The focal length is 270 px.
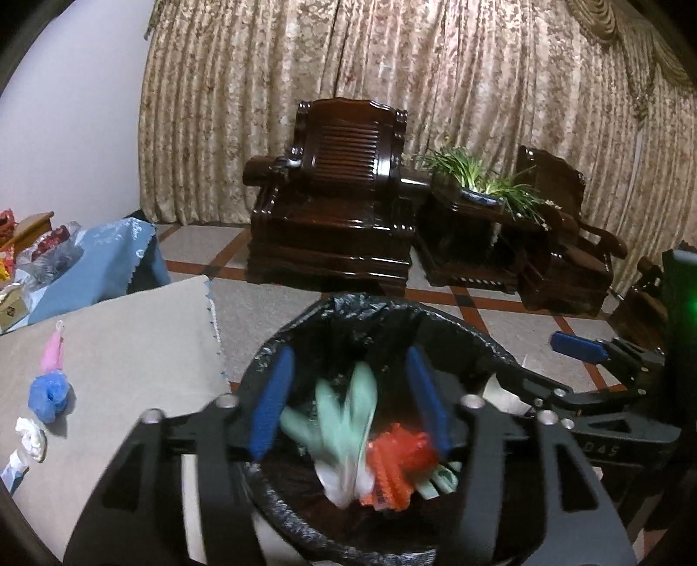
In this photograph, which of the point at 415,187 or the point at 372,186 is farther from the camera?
the point at 372,186

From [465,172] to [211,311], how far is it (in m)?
1.493

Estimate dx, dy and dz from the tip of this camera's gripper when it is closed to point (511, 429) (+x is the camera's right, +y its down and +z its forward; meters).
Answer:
(0.050, 0.009, -0.067)

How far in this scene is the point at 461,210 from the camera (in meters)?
1.272

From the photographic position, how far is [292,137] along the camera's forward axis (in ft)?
5.396

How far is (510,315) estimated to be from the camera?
133.2 centimetres

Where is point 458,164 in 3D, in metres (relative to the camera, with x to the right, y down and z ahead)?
(0.642, -0.726, 1.394)

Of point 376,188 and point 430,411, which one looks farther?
point 376,188

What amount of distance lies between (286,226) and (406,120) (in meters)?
1.025

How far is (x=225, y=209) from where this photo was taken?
196.5cm

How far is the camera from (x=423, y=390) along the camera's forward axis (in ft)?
0.299

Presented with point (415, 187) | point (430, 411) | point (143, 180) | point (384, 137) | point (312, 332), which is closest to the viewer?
point (430, 411)

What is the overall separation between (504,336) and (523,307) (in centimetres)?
41.1

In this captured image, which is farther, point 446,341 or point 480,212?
point 480,212

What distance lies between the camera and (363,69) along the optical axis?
1366mm

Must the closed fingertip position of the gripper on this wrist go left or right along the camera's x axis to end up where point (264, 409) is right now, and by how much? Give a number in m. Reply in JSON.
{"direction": "left", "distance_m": 0.029}

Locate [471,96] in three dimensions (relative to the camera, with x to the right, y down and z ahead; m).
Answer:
(0.849, -1.335, 1.403)

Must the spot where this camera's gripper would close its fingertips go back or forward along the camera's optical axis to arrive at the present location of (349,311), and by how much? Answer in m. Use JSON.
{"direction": "forward", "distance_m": 0.218}

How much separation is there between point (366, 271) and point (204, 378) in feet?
3.335

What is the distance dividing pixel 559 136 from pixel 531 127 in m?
0.310

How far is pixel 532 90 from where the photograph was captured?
4.147 ft

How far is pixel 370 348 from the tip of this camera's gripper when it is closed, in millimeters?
244

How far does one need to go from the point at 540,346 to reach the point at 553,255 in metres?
0.533

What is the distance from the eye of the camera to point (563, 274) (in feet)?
4.162

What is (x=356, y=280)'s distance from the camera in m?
1.371

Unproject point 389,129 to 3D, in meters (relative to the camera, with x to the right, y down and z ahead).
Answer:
(0.240, -0.990, 1.483)

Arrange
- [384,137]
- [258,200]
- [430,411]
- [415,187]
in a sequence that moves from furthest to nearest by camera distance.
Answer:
1. [384,137]
2. [258,200]
3. [415,187]
4. [430,411]
